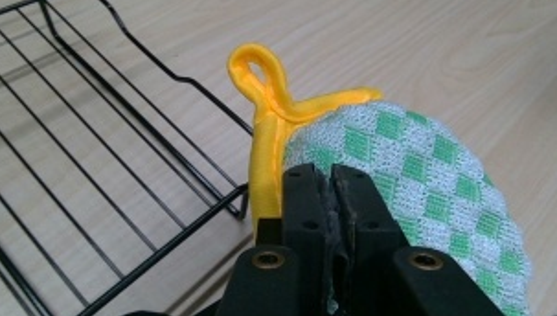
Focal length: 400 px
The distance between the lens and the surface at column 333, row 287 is 8.6 cm.
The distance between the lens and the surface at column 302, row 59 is 31.4 cm.
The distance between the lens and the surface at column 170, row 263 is 21.4 cm.
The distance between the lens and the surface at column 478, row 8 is 39.5 cm.
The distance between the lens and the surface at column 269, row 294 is 6.2 cm.
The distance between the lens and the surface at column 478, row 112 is 31.3 cm.
